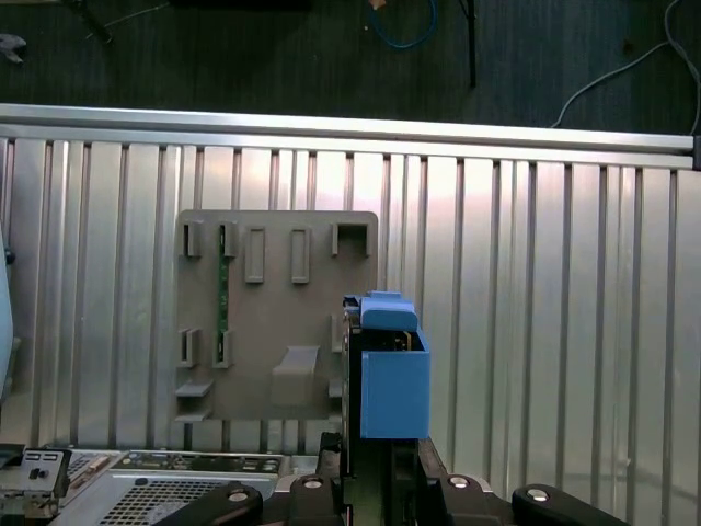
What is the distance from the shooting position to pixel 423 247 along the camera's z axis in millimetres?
464

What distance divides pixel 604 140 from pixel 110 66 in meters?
1.35

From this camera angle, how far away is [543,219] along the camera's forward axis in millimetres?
467

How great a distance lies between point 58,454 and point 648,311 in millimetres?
572

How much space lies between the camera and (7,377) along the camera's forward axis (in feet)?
1.41

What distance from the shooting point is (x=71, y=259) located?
447 mm

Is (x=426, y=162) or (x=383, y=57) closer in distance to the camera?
(x=426, y=162)

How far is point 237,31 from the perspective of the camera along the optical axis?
4.197 feet

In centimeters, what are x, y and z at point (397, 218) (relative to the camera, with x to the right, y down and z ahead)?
(4.9, -5.2, 46.2)

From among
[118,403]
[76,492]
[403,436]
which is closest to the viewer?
[403,436]

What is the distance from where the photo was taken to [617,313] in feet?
1.53

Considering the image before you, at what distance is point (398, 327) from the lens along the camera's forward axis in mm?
125

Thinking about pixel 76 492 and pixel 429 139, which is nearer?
pixel 76 492

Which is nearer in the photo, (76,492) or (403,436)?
(403,436)

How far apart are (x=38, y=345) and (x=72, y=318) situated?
46 mm

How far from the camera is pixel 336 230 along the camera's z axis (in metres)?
0.43

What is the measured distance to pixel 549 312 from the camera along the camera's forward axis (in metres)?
0.46

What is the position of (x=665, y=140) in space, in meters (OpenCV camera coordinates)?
(0.347, -0.140, 0.472)

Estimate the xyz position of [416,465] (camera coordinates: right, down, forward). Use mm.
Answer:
(19, 56, 122)

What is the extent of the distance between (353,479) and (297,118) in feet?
1.33

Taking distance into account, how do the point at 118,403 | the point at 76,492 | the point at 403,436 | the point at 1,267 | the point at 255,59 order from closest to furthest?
the point at 403,436
the point at 76,492
the point at 1,267
the point at 118,403
the point at 255,59

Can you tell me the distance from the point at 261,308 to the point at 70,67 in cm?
127.0

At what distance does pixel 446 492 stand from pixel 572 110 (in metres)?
1.47
